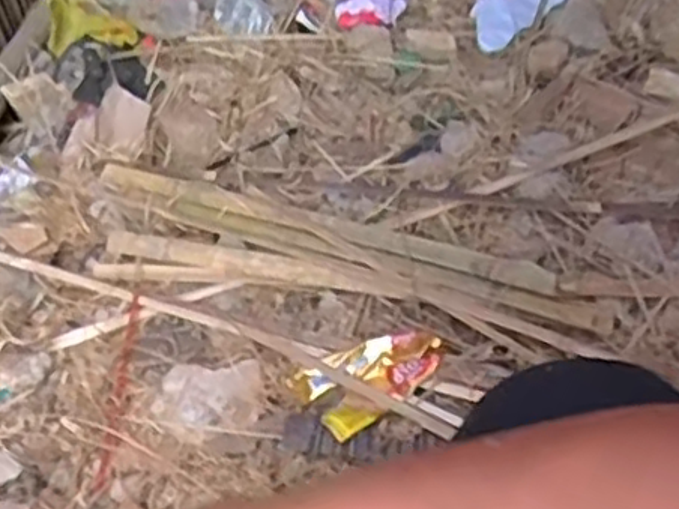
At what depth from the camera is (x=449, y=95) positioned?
1192 millimetres

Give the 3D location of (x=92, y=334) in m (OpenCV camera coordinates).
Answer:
(-0.269, 0.087, 0.975)

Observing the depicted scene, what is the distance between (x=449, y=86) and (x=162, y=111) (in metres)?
0.39

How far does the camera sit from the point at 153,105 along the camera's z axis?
1.23 meters

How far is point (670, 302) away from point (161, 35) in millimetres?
793

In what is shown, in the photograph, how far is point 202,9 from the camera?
1.34 m

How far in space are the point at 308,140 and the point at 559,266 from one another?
1.216 feet

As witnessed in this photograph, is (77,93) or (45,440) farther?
(77,93)

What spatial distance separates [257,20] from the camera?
4.243 feet

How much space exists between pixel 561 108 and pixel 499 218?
0.736ft

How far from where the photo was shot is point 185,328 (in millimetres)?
977

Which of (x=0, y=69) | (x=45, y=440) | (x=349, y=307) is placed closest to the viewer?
(x=45, y=440)

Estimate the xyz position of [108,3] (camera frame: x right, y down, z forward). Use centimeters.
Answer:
(-34.9, -37.9, 135.2)

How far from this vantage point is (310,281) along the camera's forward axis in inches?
39.02

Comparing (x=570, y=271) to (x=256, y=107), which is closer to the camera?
(x=570, y=271)

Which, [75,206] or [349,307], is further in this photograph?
[75,206]

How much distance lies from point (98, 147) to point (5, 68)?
203 mm

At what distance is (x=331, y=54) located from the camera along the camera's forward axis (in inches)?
49.20

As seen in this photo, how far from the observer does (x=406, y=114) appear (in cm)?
118.9

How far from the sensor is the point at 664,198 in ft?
3.46

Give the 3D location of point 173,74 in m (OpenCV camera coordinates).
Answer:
(-0.236, -0.257, 1.272)

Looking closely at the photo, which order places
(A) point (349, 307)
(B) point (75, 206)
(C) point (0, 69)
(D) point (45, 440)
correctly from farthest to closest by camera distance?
1. (C) point (0, 69)
2. (B) point (75, 206)
3. (A) point (349, 307)
4. (D) point (45, 440)

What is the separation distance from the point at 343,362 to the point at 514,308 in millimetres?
191
